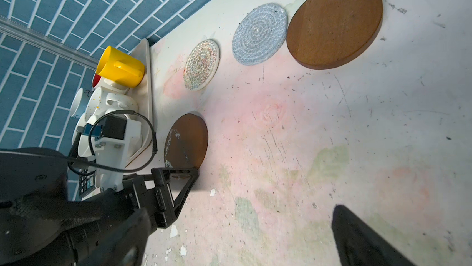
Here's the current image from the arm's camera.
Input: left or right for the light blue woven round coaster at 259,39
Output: right
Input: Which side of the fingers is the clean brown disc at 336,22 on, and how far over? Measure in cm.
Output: right 12.4 cm
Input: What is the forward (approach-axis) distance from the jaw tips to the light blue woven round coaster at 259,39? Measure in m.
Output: 0.261 m
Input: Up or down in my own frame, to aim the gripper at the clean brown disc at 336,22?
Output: up
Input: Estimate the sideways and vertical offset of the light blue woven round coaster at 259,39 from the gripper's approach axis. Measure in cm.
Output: right 3.8 cm and up 4.3 cm
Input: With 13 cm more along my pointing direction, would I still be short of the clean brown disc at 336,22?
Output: yes
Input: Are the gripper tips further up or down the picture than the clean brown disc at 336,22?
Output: down
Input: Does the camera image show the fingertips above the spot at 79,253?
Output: yes
